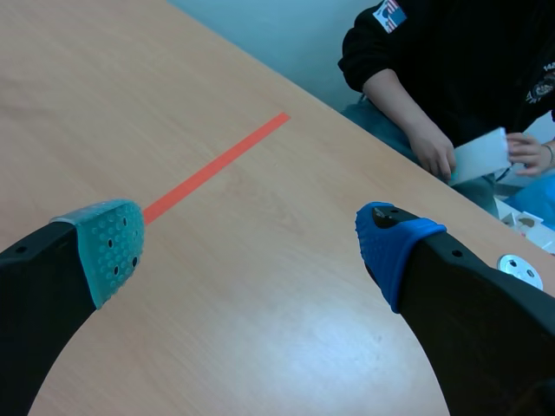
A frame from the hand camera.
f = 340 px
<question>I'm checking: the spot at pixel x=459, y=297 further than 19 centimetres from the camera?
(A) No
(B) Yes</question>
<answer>A</answer>
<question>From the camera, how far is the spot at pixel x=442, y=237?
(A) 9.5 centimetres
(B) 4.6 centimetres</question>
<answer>A</answer>
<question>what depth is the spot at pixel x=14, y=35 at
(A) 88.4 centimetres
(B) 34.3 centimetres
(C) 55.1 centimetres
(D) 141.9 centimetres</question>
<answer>C</answer>
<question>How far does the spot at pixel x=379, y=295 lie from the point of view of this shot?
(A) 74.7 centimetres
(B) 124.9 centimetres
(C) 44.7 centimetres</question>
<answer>C</answer>
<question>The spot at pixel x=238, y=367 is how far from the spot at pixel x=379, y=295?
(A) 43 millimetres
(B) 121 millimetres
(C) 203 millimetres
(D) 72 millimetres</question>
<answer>C</answer>
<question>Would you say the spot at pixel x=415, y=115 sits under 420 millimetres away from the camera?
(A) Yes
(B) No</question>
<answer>B</answer>
